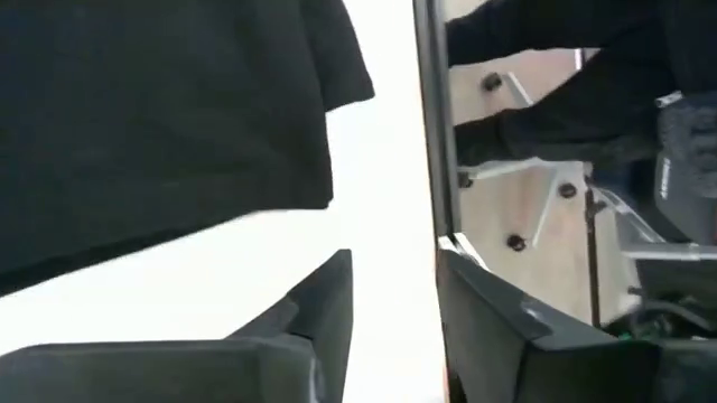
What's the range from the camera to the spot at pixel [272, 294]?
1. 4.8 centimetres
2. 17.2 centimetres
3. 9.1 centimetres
2. 17.2 centimetres
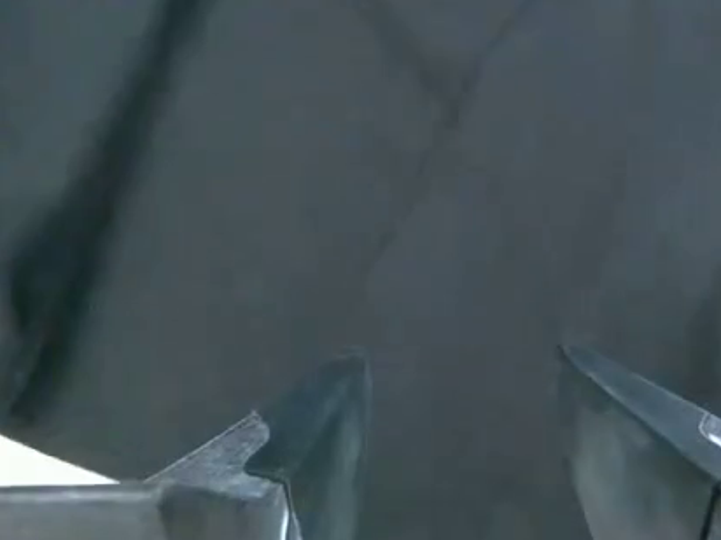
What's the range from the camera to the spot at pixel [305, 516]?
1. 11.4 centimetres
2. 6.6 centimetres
2. 6.6 centimetres
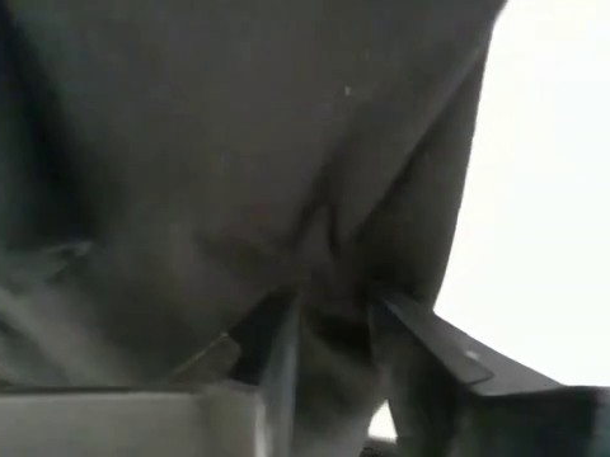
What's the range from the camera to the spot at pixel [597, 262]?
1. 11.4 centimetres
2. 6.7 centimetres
1. 11.4 centimetres
